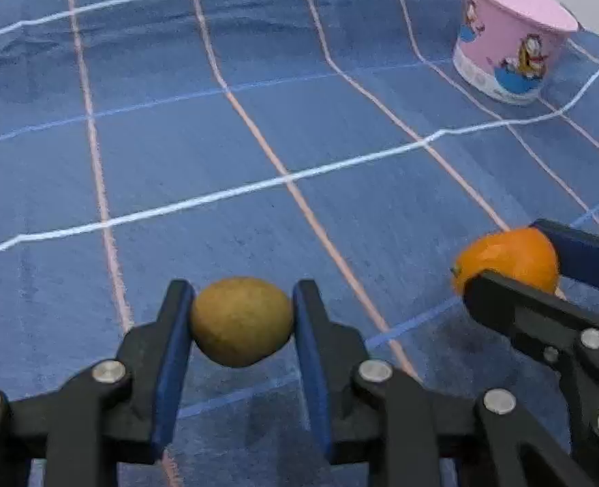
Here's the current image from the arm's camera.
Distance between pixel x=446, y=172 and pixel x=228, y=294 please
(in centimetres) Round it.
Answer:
About 16 cm apart.
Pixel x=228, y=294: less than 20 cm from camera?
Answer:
yes
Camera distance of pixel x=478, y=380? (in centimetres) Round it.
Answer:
The camera is 15 cm from pixel x=478, y=380.
